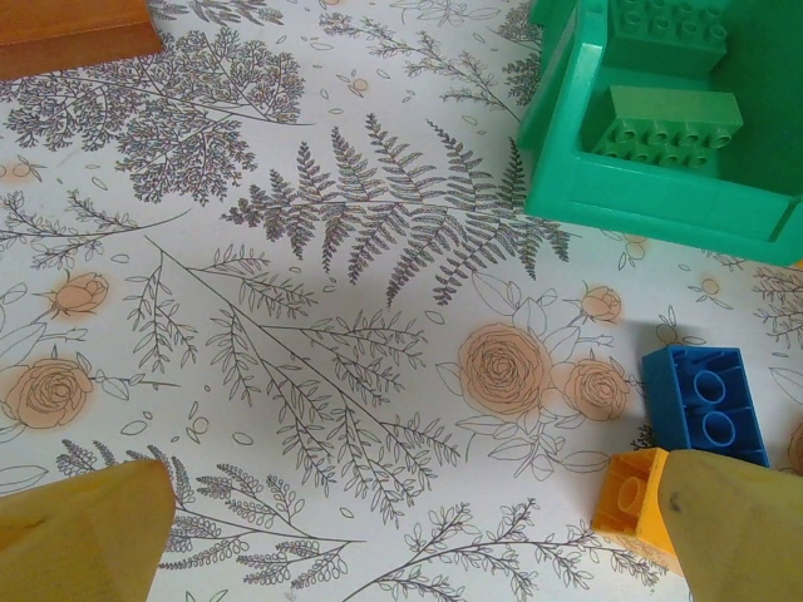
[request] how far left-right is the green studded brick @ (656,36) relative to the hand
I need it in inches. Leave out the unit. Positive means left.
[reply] -5.2
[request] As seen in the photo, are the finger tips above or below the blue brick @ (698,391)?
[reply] below
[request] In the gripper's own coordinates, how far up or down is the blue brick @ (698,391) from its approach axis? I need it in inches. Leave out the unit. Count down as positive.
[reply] 1.6
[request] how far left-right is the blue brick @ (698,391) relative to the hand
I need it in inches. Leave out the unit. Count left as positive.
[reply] -4.4
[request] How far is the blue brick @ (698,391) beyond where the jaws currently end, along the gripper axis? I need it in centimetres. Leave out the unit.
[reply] 8.5
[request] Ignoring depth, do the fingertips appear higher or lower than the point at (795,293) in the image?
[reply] lower
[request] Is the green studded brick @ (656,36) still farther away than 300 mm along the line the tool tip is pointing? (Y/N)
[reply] N
